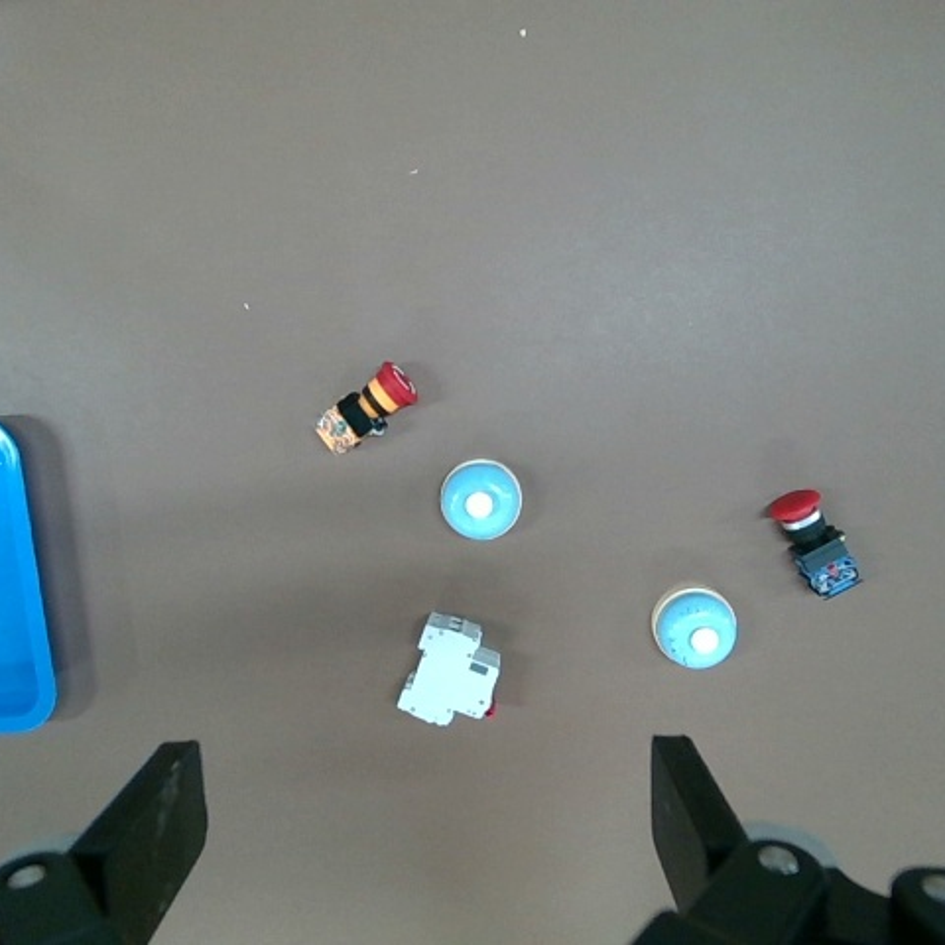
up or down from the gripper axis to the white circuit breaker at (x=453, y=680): Down.
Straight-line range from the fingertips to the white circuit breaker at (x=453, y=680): 437 millimeters.
